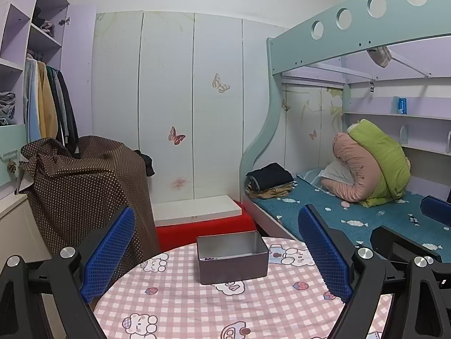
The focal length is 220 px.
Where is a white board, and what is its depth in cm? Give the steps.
Pixel: (218, 45)
Edge pixels: (193, 106), (242, 106)
Span in pixels = 242 - 193 = 49 px
Actual span ~ 39.3 cm
Distance from the camera = focal length * actual span / span in pixels = 220 * 39.3 / 49 = 176.4 cm
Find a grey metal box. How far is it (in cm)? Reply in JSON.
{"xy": [234, 266], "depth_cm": 39.7}
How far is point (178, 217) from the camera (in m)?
1.414
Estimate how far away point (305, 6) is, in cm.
182.2
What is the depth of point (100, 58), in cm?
138.6
